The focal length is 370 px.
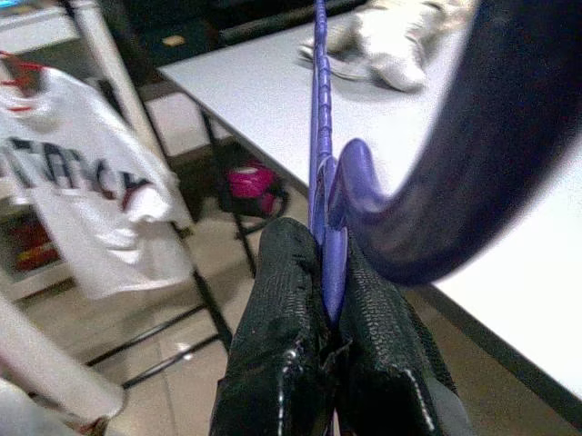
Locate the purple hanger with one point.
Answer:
(321, 144)

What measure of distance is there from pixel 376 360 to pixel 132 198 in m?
0.738

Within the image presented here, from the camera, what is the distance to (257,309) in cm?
6.4

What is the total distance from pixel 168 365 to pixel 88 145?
2.020ft

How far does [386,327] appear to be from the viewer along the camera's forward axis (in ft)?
0.202

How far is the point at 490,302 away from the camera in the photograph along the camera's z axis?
7.57 inches

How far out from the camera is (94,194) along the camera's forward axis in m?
0.777

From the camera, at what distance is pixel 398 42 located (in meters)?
0.433

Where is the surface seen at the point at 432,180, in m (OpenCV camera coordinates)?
(0.023, -0.006, 0.061)

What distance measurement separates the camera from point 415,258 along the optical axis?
0.065 meters

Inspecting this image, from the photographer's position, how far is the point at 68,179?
775 millimetres

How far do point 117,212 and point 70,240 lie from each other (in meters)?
0.187

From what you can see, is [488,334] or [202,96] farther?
[202,96]

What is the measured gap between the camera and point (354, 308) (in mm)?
65

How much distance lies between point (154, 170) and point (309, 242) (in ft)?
2.287

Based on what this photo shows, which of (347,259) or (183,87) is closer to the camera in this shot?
(347,259)

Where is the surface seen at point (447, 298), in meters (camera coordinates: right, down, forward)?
(0.085, 0.046, 0.202)

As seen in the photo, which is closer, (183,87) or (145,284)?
(183,87)
